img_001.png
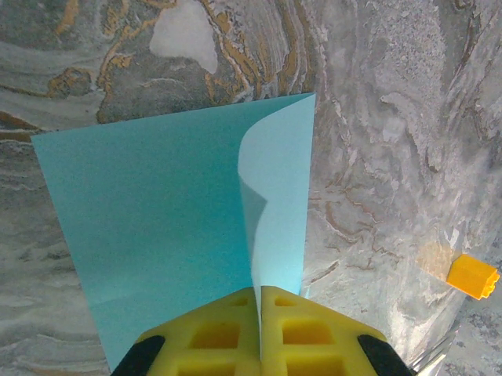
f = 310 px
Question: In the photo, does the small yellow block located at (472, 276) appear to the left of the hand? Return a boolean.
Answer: false

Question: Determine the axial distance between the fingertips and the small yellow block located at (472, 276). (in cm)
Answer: 21.6 centimetres

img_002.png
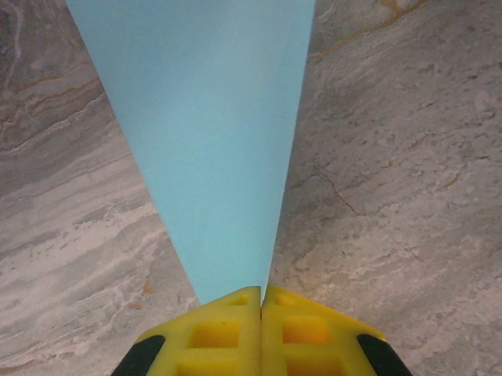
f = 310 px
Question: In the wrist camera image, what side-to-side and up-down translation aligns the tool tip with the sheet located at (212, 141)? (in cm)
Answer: left by 1.6 centimetres; up by 4.0 centimetres

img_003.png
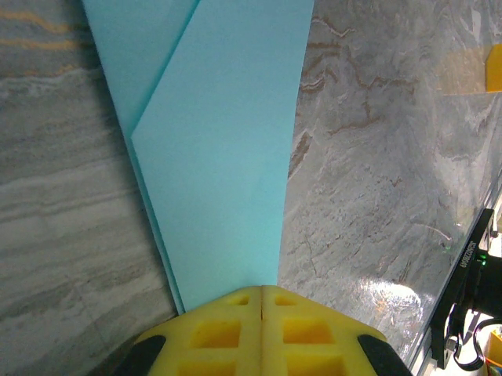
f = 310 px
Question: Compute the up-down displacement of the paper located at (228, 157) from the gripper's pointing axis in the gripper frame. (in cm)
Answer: up by 4.5 centimetres

